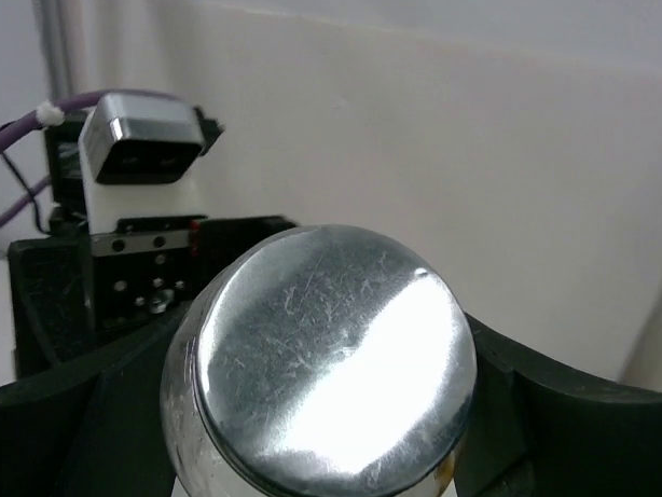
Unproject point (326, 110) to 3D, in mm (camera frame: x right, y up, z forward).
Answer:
(-8, 219, 676)

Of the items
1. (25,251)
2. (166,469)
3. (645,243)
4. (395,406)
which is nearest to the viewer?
(395,406)

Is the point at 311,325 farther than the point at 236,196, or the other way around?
the point at 236,196

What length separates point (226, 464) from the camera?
7.5cm

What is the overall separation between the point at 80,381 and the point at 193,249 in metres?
0.159

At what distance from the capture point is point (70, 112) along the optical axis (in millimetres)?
245

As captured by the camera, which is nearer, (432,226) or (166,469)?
(166,469)

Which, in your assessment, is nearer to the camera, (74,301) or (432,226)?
(74,301)

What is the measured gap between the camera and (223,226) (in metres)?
0.240

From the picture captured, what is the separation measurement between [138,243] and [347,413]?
0.565ft

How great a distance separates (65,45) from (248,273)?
770mm

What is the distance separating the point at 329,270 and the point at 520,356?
0.044m

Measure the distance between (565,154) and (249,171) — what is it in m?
0.509

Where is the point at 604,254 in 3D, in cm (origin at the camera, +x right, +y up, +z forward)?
(46.0, -1.1, 70.9)

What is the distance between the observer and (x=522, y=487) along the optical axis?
0.073m

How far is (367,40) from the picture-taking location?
0.630 m

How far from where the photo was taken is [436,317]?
0.093m

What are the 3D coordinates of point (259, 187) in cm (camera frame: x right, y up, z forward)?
(-12.4, 10.7, 74.1)

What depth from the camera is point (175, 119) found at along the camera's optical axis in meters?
0.198

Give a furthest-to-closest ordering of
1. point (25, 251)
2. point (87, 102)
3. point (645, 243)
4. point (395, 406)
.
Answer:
1. point (645, 243)
2. point (87, 102)
3. point (25, 251)
4. point (395, 406)

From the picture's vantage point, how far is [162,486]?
10.3 cm

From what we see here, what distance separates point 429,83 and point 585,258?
15.54 inches

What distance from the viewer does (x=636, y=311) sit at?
2.426 ft
